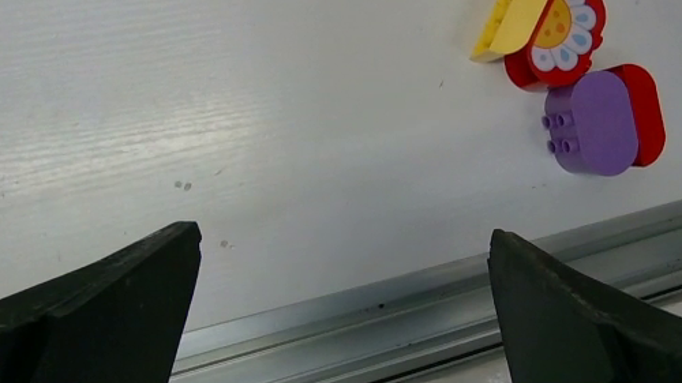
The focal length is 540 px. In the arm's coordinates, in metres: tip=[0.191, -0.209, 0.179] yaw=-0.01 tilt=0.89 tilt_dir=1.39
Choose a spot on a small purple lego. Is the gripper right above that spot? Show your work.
Small purple lego: pixel (588, 120)
Going straight down, the gripper lands at: (295, 205)
Error right in the image: about 0.169 m
Error up in the image: about 0.051 m
Image right, in the arm's axes = (cos(yaw), sin(yaw)) = (cos(-0.01), sin(-0.01)) = (1.000, -0.010)
Image up, in the arm's axes = (-sin(yaw), cos(yaw)) = (0.010, 1.000)
Move = error right * image right + error up * image up = 0.169 * (1.000, -0.010) + 0.051 * (0.010, 1.000) = (0.170, 0.049) m
New position = tip + move = (0.191, -0.209) + (0.170, 0.049) = (0.361, -0.160) m
Distance to move = sqrt(0.170^2 + 0.049^2) = 0.177 m
Lined up (within 0.02 m)? 0.177 >= 0.02, so no
